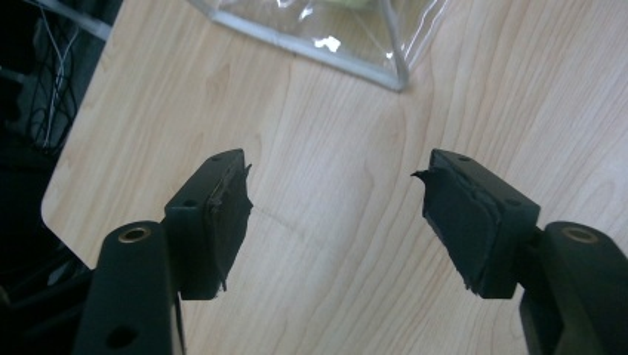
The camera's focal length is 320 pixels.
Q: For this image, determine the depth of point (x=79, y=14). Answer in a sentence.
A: Point (x=79, y=14) sits 1.357 m from the camera.
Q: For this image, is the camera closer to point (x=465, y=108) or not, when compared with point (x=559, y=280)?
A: no
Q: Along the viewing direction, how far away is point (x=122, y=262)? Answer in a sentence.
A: The depth at point (x=122, y=262) is 0.063 m.
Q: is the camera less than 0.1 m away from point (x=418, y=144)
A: no
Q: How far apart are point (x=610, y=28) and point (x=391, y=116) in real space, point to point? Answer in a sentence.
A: Point (x=610, y=28) and point (x=391, y=116) sit about 0.133 m from each other.
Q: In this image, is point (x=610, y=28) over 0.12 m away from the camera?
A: yes
